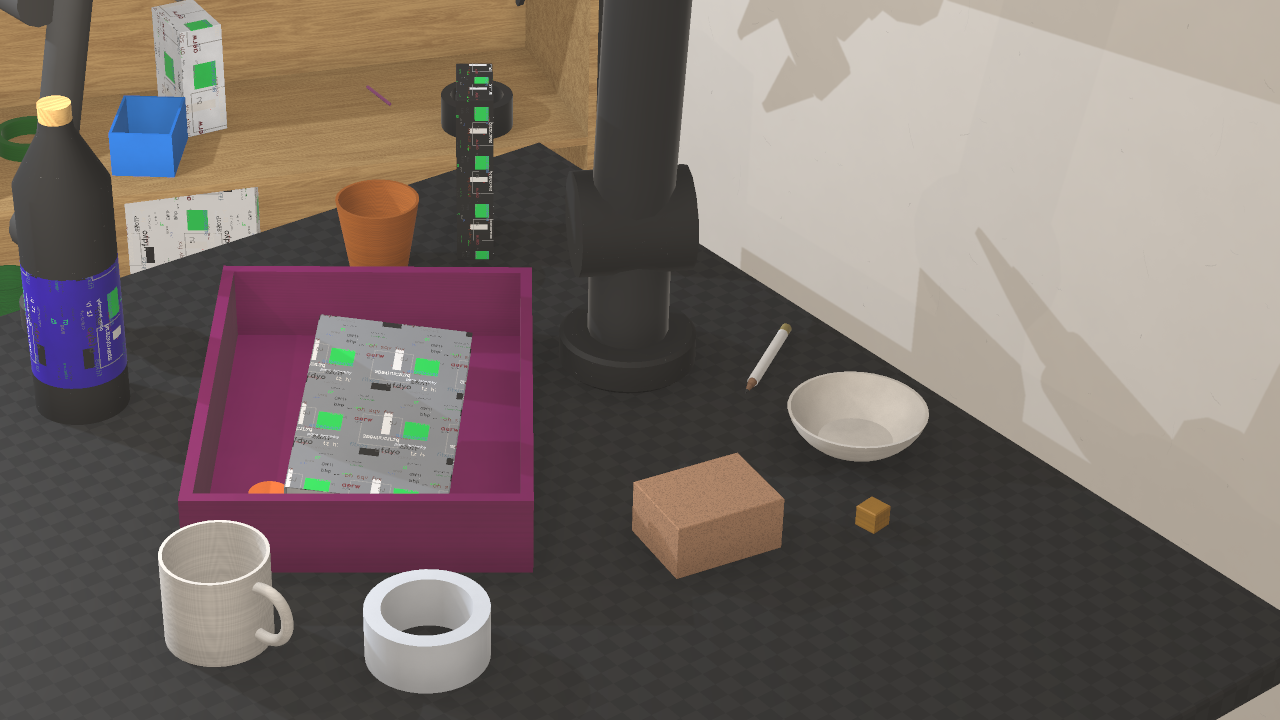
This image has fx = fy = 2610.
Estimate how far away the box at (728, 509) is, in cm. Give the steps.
Real span ≈ 13.1 cm
Endpoints: (637, 535), (779, 495)
Span in pixels = √((779 − 637)² + (535 − 495)²) = 148 px
Depth = focal length × real span / span in pixels = 2610 × 13.1 / 148 = 231.0 cm
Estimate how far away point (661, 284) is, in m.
2.484
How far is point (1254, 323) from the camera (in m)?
2.441
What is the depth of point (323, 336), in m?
2.379
